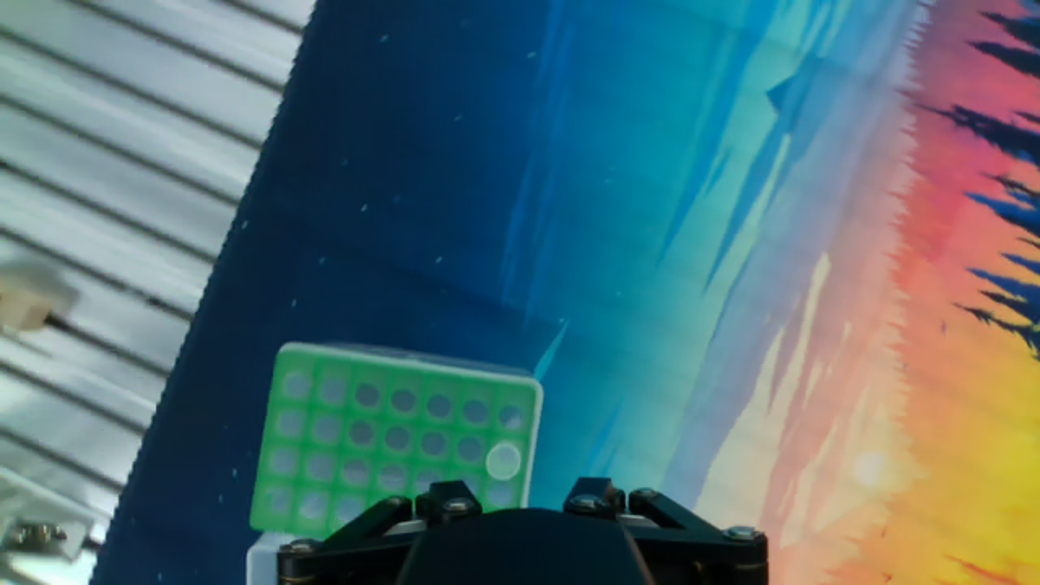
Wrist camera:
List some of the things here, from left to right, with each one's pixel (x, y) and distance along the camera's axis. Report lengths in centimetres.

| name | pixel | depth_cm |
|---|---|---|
| beige block | [20, 309] | 46.0 |
| green pipette tip box | [346, 431] | 34.3 |

